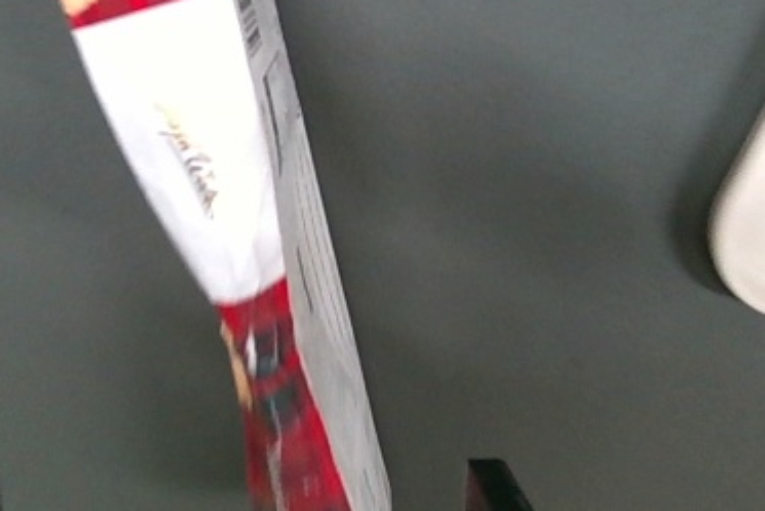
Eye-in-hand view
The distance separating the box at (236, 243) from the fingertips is 5.6 cm.
